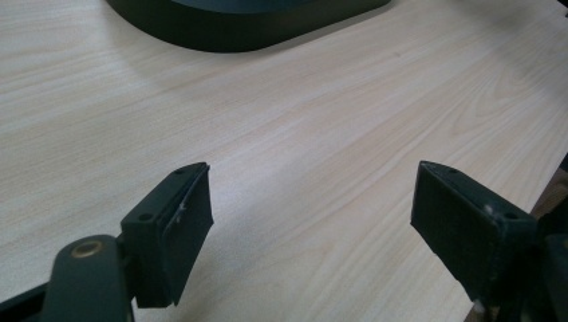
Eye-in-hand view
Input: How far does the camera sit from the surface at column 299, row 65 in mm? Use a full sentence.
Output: The surface at column 299, row 65 lies at roughly 206 millimetres from the camera.
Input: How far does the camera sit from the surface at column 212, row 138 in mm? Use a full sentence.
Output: The surface at column 212, row 138 lies at roughly 158 millimetres from the camera.
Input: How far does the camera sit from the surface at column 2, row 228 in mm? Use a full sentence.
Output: The surface at column 2, row 228 lies at roughly 114 millimetres from the camera.
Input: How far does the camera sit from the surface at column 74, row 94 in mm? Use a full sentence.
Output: The surface at column 74, row 94 lies at roughly 148 millimetres from the camera.
